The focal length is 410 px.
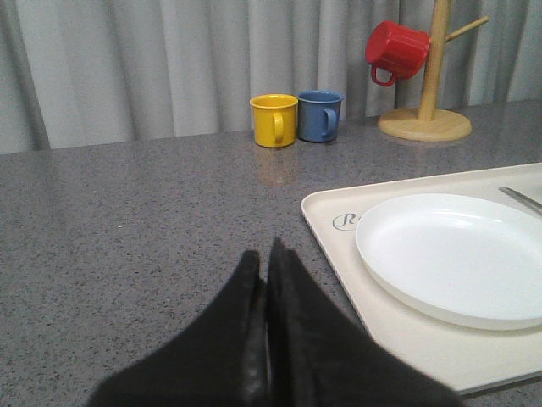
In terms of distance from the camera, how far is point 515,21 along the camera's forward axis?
0.782 metres

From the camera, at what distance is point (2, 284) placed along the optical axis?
376 millimetres

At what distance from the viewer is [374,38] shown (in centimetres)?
64.7

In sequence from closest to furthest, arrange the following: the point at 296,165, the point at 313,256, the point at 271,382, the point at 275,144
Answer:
the point at 271,382 → the point at 313,256 → the point at 296,165 → the point at 275,144

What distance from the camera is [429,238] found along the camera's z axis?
41.0 cm

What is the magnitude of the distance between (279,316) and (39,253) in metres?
0.400

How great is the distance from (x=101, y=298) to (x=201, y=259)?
0.091m

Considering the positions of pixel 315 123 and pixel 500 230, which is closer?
pixel 500 230

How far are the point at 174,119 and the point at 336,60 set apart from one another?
29.3 centimetres

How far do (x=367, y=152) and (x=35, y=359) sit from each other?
485 millimetres

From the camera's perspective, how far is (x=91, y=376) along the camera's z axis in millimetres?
284

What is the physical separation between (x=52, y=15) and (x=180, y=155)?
10.46 inches

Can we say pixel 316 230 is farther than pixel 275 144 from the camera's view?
No

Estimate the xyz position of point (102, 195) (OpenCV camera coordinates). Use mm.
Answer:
(-213, 14, 526)

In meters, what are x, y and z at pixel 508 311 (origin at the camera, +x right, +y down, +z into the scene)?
(0.180, 0.097, 0.319)

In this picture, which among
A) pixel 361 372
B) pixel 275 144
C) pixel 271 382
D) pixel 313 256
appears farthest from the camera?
pixel 275 144

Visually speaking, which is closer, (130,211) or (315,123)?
(130,211)

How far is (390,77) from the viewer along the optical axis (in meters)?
0.671

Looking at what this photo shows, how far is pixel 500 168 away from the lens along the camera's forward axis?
527 millimetres

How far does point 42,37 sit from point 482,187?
0.634m

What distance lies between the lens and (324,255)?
397mm

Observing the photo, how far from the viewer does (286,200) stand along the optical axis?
49.8 centimetres

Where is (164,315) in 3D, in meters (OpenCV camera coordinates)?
(-0.085, 0.104, 0.332)
